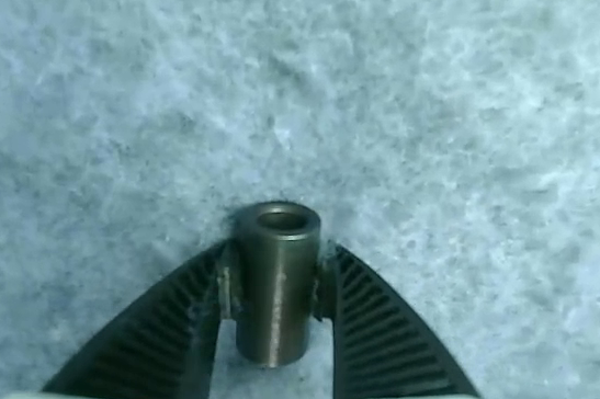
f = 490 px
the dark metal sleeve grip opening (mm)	17
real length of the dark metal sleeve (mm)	38
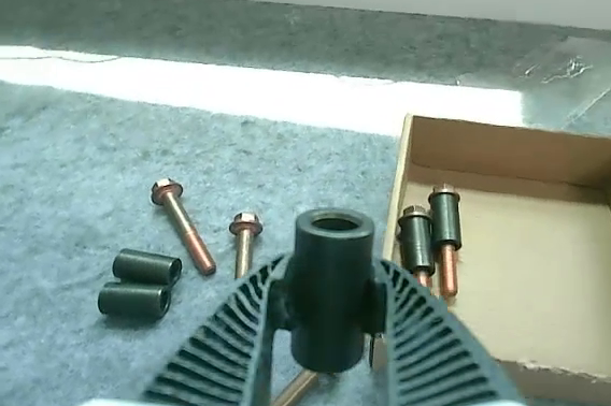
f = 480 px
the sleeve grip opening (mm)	21
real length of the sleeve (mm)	40
